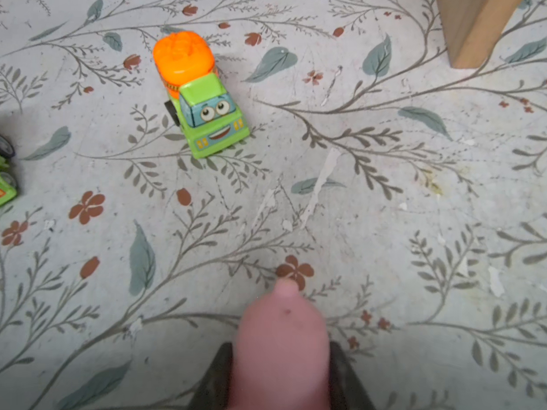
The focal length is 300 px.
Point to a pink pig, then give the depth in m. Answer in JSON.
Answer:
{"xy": [279, 324], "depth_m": 0.082}

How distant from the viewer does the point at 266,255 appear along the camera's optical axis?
0.417 ft

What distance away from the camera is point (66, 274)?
0.134 meters

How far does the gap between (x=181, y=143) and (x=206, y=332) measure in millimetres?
88

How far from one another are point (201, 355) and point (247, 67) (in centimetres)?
14.2

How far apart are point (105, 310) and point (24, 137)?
0.374 feet

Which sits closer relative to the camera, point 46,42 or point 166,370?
point 166,370

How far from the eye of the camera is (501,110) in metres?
0.141

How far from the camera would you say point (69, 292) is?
131mm

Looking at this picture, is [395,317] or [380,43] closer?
[395,317]

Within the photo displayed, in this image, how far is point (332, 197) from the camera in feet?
0.440

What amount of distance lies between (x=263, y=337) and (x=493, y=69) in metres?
0.170

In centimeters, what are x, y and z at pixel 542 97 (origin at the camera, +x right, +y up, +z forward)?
(13.3, 5.0, 14.1)

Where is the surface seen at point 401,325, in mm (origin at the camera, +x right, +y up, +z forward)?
(47, -41, 111)

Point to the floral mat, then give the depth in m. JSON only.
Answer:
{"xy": [404, 209], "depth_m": 0.128}

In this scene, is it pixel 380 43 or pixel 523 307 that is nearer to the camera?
pixel 523 307

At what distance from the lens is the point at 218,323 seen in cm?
11.9

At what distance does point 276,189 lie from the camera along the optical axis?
13.9 centimetres

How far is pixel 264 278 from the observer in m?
0.124
